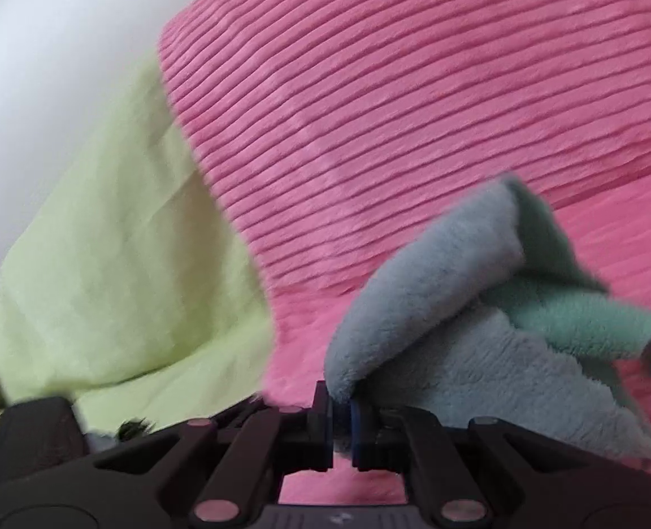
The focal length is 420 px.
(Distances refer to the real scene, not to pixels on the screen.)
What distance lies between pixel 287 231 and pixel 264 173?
0.078m

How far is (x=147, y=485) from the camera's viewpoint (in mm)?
59

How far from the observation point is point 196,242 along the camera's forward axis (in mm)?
617

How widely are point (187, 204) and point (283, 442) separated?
552 millimetres

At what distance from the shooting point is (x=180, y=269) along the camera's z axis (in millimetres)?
640

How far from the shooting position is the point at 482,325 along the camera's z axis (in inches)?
4.37

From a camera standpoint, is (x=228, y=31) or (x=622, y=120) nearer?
(x=622, y=120)

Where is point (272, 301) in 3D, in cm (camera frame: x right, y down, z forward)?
(-7.3, 5.0, 57.3)

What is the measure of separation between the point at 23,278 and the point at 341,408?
1026mm

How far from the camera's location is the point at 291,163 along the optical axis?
478 mm

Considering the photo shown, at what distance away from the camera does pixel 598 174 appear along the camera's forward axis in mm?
341

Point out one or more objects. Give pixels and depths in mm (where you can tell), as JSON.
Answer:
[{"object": "yellow-green sheet", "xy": [125, 265], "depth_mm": 667}, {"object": "cloth", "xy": [464, 344], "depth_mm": 112}, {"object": "white wall", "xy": [12, 67]}]

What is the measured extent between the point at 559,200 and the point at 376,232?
0.656ft

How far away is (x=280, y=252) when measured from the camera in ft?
1.745

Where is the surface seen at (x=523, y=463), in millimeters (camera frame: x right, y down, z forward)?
(35, 35, 63)

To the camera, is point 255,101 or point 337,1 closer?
point 337,1

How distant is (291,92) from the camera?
44.7 cm
